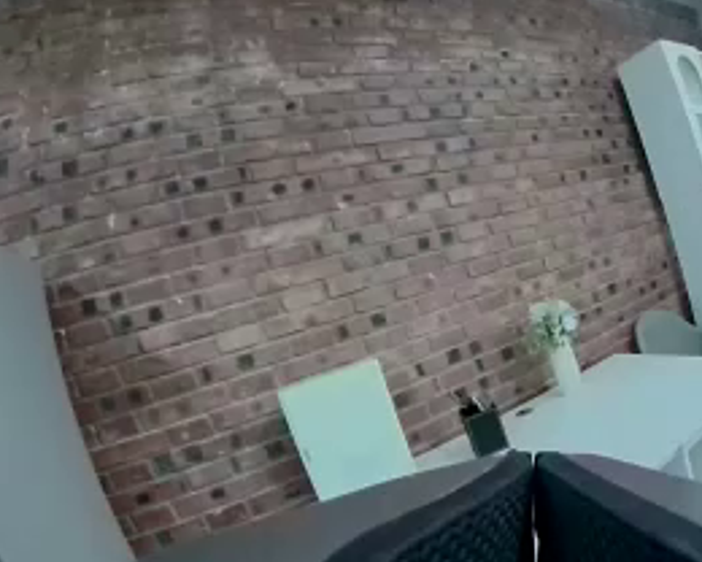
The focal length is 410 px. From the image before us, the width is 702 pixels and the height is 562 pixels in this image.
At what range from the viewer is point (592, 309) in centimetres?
128.4

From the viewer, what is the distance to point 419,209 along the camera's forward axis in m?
1.230

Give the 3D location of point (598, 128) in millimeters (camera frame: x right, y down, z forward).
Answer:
(1002, -666, 1430)

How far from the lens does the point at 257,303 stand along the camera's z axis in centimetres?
111.8

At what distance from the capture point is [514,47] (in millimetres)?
1405

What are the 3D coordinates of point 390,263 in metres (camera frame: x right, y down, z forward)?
(0.109, -0.050, 1.190)

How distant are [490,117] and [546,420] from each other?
1.041 m

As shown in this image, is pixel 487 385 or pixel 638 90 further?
pixel 638 90

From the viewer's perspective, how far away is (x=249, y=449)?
1.059 m

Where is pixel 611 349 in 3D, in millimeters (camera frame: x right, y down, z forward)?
(929, 274, 1274)

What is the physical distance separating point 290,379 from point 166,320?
0.342 meters

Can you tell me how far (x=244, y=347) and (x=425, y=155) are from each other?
2.524 ft

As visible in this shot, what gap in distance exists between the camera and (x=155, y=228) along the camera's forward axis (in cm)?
110.2

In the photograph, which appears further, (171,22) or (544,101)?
(544,101)

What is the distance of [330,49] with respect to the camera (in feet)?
4.134

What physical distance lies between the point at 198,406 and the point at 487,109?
1.280m

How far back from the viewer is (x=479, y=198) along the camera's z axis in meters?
1.271

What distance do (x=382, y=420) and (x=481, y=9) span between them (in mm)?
1554

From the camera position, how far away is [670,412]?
73.1 centimetres

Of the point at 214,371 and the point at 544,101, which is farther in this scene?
the point at 544,101

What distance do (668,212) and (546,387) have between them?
3.265ft
